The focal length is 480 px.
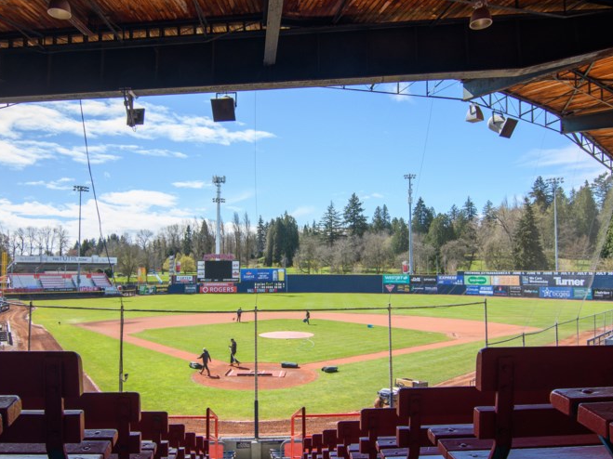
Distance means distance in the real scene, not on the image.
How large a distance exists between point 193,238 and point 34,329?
1795 inches

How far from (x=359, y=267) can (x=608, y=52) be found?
6808cm

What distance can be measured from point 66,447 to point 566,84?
15379mm

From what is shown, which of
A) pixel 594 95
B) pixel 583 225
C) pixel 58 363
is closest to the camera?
pixel 58 363

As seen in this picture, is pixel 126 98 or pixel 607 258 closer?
pixel 126 98

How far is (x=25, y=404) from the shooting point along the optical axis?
9.39 ft

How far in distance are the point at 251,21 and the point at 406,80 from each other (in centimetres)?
348

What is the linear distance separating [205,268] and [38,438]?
46.7m

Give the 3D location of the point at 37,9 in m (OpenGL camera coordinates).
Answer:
(-5.05, 4.13, -8.65)

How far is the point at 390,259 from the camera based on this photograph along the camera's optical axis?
76964 mm

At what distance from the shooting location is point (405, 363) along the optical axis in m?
21.3

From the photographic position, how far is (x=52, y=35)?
31.7ft

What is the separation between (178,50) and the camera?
33.5ft

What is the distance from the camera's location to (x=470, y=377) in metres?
18.1

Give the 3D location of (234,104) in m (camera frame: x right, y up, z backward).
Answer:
(-1.76, 3.05, -11.62)

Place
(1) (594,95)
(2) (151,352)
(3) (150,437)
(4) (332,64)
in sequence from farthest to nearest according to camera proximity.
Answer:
(2) (151,352) > (1) (594,95) > (4) (332,64) > (3) (150,437)

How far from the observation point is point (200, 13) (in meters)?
9.02

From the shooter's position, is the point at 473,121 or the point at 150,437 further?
the point at 473,121

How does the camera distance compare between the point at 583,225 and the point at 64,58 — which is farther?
the point at 583,225

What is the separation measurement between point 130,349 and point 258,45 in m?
19.6

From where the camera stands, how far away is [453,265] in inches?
2697

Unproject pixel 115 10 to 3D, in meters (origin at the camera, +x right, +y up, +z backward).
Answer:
(-3.72, 4.27, -9.09)

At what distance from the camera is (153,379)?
61.4 feet
